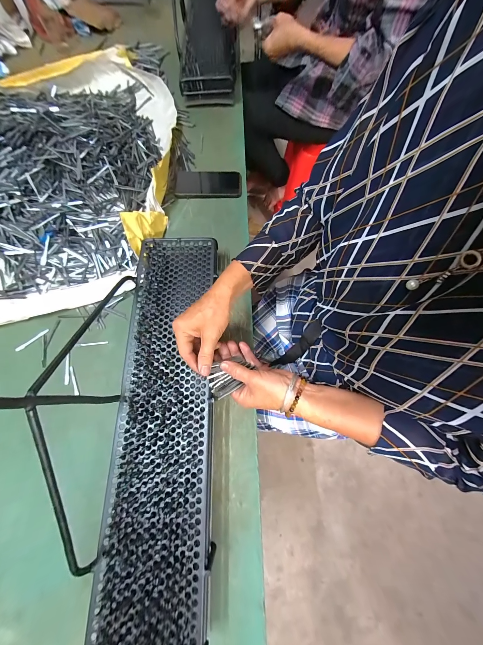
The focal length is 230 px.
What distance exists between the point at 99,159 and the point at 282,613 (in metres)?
1.494

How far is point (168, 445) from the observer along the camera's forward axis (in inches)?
13.13

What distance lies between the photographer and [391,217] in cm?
23.1

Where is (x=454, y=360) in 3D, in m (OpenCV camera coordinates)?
(0.179, 0.032, 0.191)

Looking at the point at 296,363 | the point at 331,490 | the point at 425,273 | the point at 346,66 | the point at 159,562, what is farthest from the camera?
the point at 331,490

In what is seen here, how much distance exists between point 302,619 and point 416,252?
1.222 m

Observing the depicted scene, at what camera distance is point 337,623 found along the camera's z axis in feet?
2.548

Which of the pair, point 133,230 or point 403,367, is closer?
point 403,367

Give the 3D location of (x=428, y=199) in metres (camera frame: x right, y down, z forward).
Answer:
(0.162, -0.107, 0.198)

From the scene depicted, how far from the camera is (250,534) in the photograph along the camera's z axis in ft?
1.139

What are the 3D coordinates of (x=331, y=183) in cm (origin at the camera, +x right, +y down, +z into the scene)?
(11.7, -18.1, 29.6)

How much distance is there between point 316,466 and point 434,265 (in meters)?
0.981

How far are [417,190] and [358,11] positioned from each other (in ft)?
2.394

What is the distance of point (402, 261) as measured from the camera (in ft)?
0.751

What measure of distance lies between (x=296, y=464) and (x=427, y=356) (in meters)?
0.934

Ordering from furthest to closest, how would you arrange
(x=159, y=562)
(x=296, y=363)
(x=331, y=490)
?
(x=331, y=490) → (x=296, y=363) → (x=159, y=562)

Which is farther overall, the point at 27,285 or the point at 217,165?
the point at 217,165

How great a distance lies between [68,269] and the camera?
1.639 feet

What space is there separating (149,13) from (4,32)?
51.4 centimetres

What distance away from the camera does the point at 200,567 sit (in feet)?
0.957

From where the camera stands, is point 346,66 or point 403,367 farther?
point 346,66

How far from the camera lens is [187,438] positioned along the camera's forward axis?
0.337 metres

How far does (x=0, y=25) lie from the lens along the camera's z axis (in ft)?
2.415
